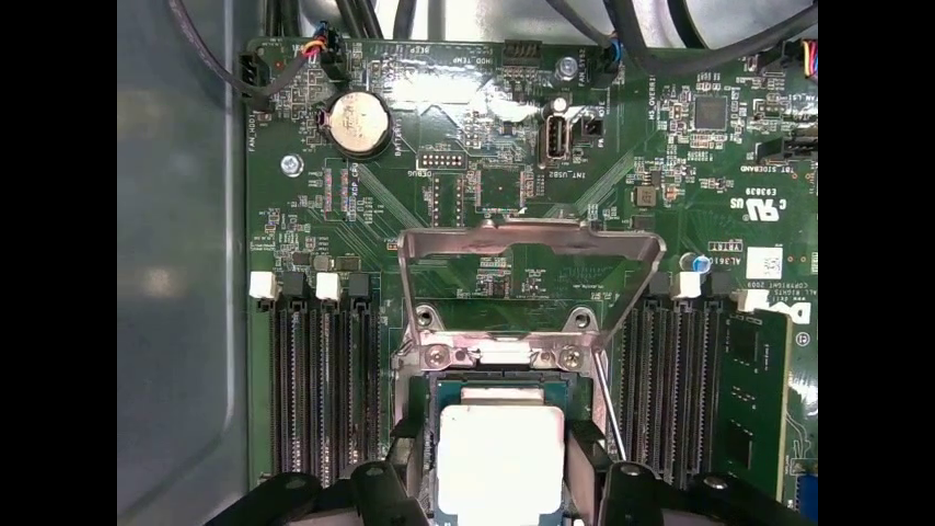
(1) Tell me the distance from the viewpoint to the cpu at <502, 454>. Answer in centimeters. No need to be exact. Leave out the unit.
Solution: 14
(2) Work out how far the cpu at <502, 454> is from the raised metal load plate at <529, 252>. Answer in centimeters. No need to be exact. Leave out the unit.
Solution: 7
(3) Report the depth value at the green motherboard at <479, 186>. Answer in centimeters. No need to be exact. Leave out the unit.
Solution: 15
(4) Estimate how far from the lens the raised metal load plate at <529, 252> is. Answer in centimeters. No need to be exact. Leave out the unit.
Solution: 15
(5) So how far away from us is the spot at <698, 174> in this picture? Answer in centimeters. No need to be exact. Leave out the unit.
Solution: 15
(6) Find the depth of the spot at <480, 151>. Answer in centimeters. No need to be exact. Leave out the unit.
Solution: 15
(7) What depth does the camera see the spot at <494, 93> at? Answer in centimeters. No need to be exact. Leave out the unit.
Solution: 15
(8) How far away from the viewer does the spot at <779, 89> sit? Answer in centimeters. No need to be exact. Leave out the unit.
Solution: 15
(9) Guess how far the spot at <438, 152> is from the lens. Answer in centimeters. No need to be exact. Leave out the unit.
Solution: 15
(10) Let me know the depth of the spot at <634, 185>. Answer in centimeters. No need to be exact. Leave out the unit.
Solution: 15
